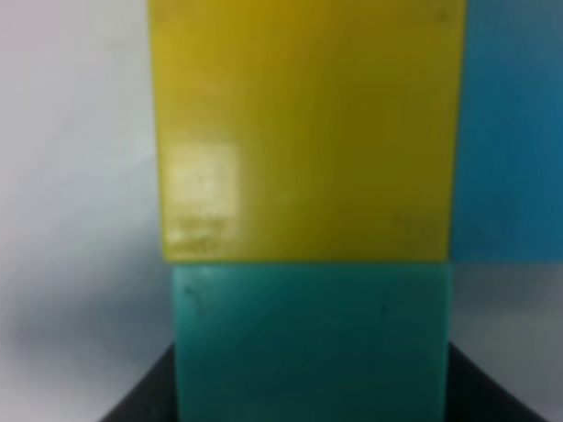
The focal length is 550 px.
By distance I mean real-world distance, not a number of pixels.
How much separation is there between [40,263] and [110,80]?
4.6 centimetres

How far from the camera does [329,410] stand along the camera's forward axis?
0.087m

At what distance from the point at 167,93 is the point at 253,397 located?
0.048 meters

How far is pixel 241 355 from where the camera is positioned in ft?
0.283

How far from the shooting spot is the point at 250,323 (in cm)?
8.5

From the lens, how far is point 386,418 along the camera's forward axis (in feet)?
0.287

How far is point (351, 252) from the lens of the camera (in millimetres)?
83

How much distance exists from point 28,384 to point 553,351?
0.095 metres

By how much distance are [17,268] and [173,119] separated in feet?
0.233

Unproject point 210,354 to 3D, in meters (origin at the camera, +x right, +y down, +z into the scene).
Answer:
(-0.011, 0.022, 0.086)

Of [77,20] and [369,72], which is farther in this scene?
[77,20]

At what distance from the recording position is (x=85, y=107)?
0.120 meters

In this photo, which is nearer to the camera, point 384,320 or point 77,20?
point 384,320

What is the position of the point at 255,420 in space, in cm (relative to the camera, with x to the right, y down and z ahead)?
(-0.4, 3.3, 8.7)

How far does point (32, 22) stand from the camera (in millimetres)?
117

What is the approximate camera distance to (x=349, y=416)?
0.087 m

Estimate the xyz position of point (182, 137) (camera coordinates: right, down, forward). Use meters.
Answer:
(-0.015, -0.011, 0.081)

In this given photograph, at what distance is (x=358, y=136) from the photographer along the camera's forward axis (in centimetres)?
8.1

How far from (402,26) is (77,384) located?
0.091 metres

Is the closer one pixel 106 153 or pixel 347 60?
pixel 347 60

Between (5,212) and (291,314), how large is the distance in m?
0.077
